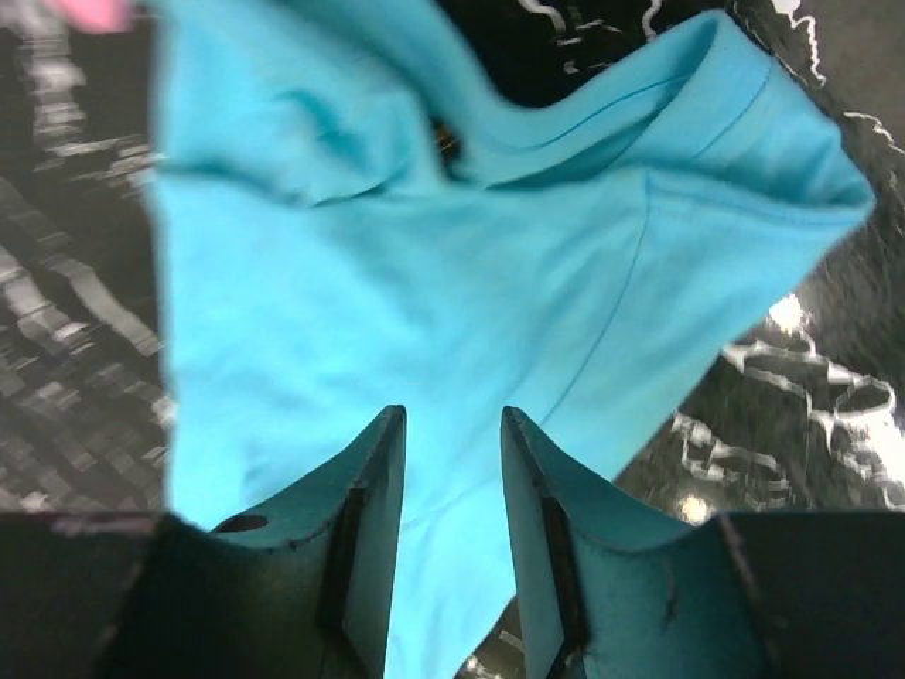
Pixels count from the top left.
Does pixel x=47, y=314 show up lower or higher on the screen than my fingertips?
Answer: higher
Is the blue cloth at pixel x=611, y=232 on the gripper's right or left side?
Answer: right
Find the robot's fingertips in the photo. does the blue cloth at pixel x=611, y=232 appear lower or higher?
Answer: higher
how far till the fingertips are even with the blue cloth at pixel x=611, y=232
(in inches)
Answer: 2.4
